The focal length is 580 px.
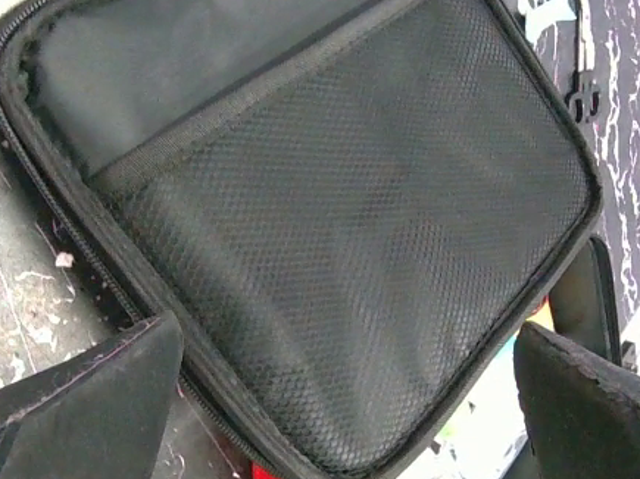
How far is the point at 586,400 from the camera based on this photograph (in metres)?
0.096

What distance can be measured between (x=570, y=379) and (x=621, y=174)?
1.820ft

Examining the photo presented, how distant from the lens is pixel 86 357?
0.109 m

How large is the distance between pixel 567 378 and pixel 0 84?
0.605 feet

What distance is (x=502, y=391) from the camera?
0.443m

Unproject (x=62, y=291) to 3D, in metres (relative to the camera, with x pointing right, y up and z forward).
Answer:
(-0.100, -0.020, 0.228)

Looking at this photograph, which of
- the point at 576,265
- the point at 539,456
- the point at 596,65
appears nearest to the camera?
the point at 539,456

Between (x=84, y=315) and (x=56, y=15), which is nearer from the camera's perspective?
(x=56, y=15)

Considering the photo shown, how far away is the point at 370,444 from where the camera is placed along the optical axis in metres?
0.230

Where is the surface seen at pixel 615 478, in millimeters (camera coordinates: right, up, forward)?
(45, -37, 85)

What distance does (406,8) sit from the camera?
0.275 meters

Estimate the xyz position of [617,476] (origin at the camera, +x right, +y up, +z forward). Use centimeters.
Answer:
(4.6, -3.6, 8.5)

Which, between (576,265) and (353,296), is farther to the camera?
(576,265)

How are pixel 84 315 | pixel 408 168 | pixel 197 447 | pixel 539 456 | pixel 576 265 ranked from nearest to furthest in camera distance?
pixel 539 456 → pixel 84 315 → pixel 408 168 → pixel 197 447 → pixel 576 265

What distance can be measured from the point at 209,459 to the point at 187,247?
0.443 ft

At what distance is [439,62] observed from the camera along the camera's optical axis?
0.920 ft

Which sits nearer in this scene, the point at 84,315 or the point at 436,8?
the point at 84,315

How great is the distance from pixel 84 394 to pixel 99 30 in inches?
6.11

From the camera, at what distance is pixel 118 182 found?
198 mm

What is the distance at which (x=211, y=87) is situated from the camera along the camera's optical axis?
224 mm

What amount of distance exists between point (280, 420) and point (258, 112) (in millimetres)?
118

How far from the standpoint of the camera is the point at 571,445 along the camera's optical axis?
0.102 meters

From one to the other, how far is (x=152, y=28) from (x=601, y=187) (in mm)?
254
